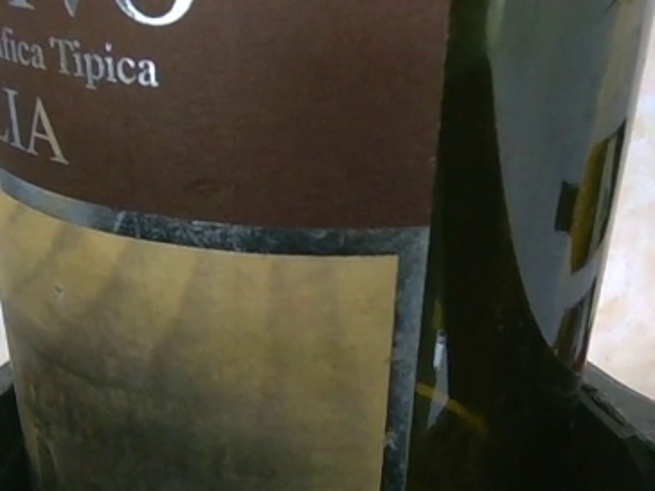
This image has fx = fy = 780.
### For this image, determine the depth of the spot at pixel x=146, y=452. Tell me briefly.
It's about 7.3 centimeters away.

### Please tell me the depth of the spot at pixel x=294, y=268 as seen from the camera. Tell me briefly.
Maybe 6.2 centimeters.

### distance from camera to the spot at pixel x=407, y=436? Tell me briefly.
Looks like 7.3 centimeters.

